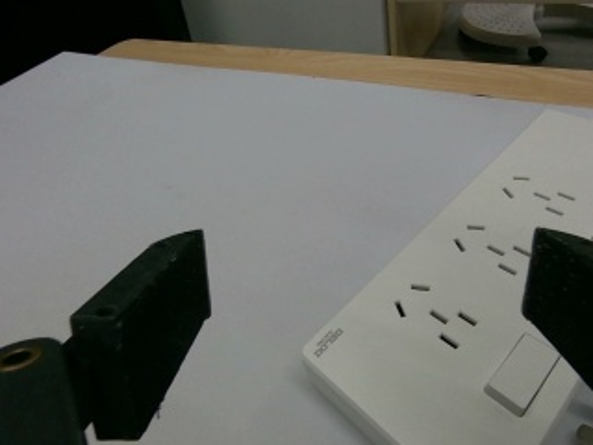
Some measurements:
the depth at the spot at pixel (x=341, y=58)? The camera is 43.9 centimeters from the spot at pixel (x=341, y=58).
Depth reading at the spot at pixel (x=245, y=43)? Approximately 153.7 centimeters.
Estimate the distance from the camera to the spot at pixel (x=549, y=199). 18.6 centimeters or so.
Is the distance from the camera to the spot at pixel (x=15, y=199) smaller than the distance from the camera to the spot at pixel (x=295, y=362)? nope
